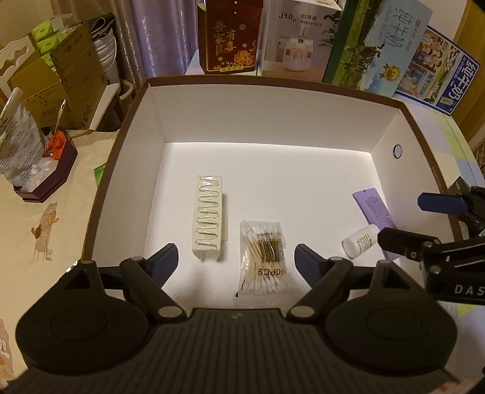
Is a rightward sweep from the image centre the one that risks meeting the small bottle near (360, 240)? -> yes
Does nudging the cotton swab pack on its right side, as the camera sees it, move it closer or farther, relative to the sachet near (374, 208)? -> farther
